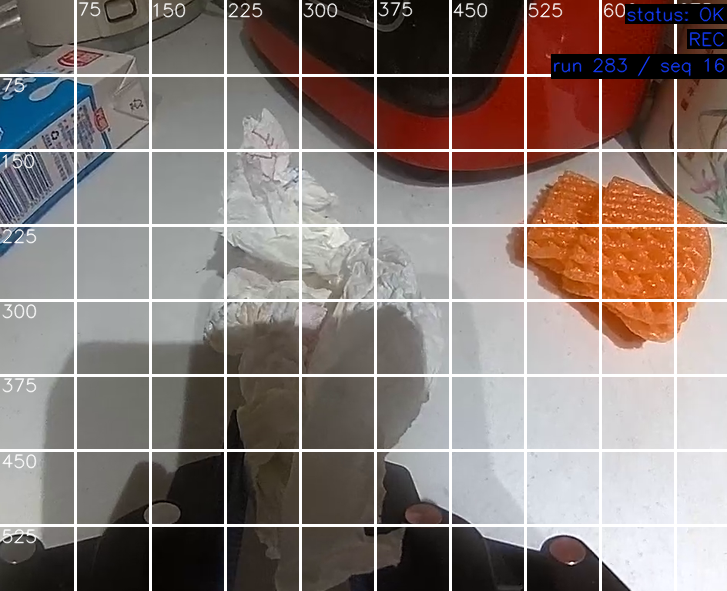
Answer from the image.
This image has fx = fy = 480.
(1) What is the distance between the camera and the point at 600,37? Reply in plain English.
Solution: The depth is 15.9 centimeters.
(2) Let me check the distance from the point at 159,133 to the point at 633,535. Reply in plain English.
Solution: 26.2 centimeters
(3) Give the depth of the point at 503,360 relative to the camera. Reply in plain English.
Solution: Roughly 15.7 centimeters.
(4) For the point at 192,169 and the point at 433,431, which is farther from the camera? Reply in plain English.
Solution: The point at 192,169 is more distant.
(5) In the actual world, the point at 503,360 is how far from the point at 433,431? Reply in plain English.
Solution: They're about 3.6 centimeters apart.
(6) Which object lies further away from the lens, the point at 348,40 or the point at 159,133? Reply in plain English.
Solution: I think the point at 159,133.
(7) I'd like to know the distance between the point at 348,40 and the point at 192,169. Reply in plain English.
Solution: Approximately 8.8 centimeters.
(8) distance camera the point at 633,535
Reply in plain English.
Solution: That's 12.4 centimeters.
